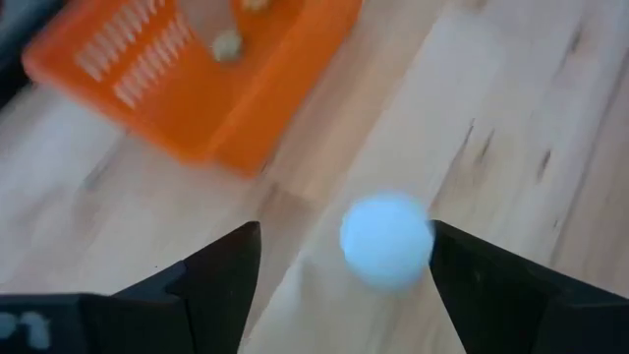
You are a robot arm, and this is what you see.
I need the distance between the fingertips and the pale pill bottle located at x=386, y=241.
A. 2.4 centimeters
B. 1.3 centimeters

A

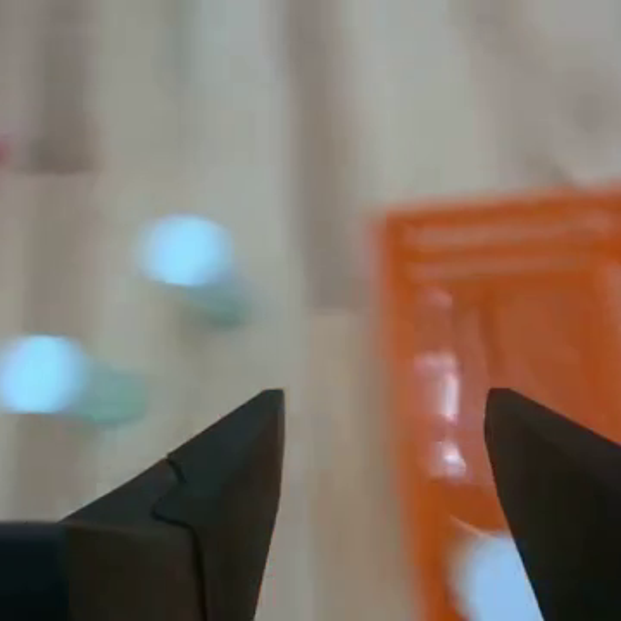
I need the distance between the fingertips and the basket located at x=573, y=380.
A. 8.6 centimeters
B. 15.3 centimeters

B

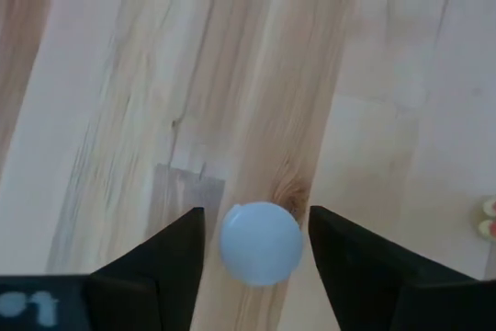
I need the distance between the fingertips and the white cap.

1.7 centimeters.

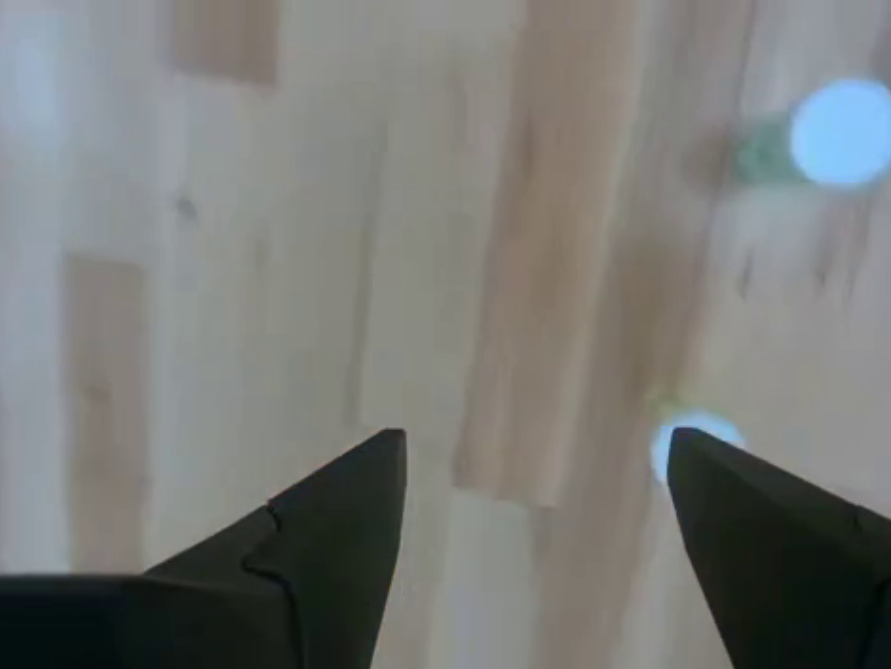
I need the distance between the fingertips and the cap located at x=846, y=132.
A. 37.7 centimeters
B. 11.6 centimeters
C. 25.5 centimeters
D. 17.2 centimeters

B

